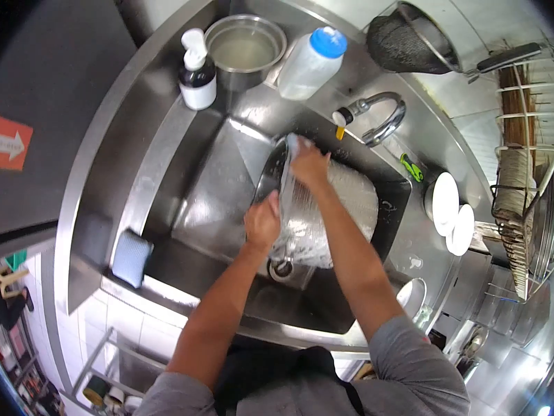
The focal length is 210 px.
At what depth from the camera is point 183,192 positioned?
72.2 cm

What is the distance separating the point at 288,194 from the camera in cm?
47.3

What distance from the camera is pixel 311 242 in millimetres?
516

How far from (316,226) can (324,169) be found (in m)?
0.139

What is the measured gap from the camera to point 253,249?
16.58 inches

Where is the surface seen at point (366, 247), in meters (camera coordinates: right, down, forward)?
(0.161, 0.070, 0.353)

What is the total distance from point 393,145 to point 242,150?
0.533m

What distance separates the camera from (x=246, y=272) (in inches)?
15.71

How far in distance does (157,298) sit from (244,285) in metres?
0.194

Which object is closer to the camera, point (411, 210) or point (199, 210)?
point (411, 210)

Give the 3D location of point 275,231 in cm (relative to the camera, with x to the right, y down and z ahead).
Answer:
(-0.2, 5.0, 44.1)

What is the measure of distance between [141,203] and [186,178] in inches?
13.64

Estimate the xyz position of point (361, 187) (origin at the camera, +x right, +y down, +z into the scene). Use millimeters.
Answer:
(231, -59, 552)

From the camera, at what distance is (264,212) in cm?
43.5

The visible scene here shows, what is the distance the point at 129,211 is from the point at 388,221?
70.0cm

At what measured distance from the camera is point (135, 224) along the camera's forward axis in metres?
0.382

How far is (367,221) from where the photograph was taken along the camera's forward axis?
0.537 m

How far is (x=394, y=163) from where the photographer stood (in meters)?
0.530

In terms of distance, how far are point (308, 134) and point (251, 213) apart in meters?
0.317
